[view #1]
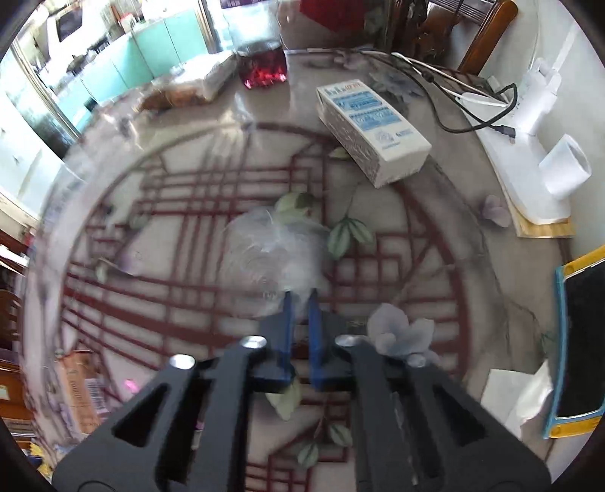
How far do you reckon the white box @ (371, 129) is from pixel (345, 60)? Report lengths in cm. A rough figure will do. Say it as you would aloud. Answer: twenty-three centimetres
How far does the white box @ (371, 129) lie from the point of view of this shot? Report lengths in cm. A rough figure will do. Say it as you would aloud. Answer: seventeen centimetres
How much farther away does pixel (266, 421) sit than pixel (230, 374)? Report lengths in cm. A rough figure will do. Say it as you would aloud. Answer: six centimetres
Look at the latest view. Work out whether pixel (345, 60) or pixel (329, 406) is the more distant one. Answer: pixel (345, 60)
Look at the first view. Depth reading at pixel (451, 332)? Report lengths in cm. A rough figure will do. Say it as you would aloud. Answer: fourteen centimetres
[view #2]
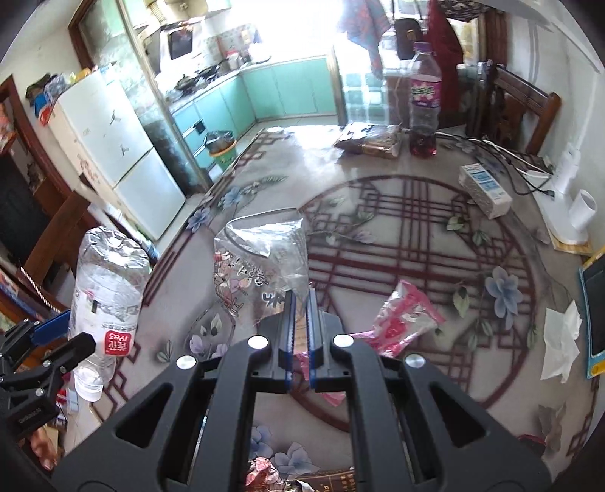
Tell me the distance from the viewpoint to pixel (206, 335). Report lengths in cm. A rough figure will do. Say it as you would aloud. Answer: twenty-nine centimetres
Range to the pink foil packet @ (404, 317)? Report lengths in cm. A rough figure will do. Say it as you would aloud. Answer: twenty-three centimetres
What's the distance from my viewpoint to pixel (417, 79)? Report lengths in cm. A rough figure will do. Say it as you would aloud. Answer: thirty-one centimetres
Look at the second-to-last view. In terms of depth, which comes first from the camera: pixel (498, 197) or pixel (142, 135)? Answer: pixel (498, 197)
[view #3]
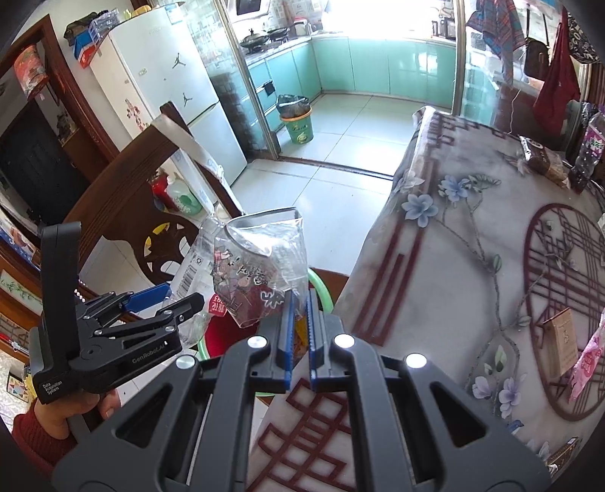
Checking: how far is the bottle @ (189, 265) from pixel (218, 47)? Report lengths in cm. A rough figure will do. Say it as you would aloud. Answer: one hundred sixty-two centimetres
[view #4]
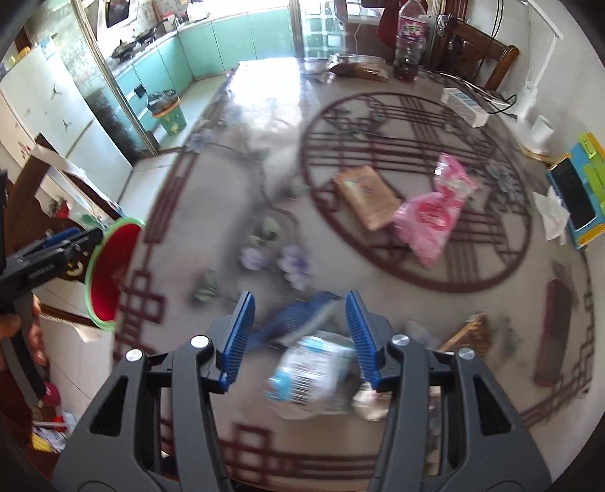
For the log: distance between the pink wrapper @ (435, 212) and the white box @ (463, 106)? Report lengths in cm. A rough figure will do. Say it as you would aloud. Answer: thirty-three centimetres
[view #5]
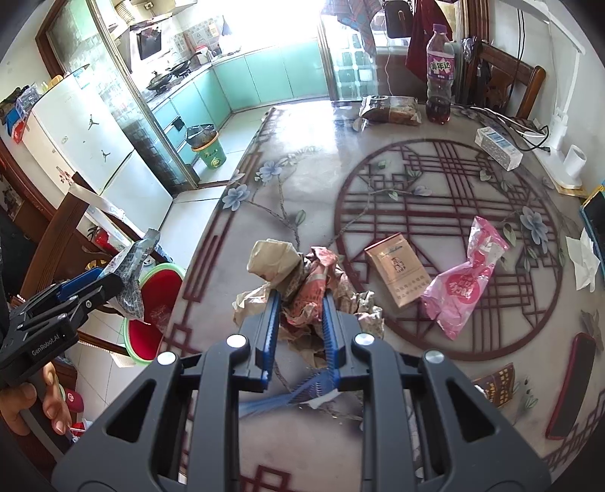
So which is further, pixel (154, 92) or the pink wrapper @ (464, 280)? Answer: pixel (154, 92)
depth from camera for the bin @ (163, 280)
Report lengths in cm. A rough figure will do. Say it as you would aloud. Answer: fifty-one centimetres
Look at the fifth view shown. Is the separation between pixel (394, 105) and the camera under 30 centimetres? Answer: no
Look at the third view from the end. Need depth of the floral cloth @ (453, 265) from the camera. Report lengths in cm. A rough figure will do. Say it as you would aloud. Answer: twenty-six centimetres
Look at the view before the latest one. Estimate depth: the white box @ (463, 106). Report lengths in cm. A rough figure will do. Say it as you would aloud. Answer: thirty-five centimetres
